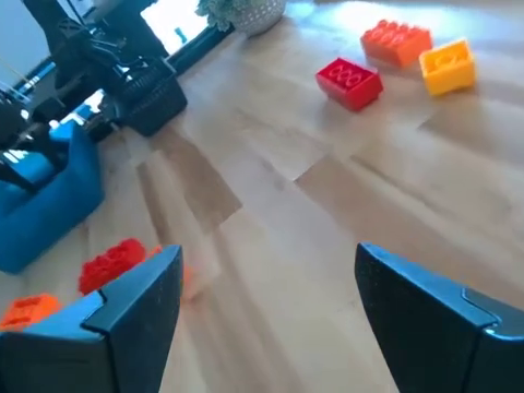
hmm, the yellow block @ [447, 61]... left of my hand or right? right
Camera-to-yellow block @ [447, 61] range? 10.3in
how far r the fingers from the rounded red block @ [353, 85] 9.7in
how much up/down does the arm need to go, in the gripper's frame, to face the yellow block @ [447, 61] straight on 2.3in up
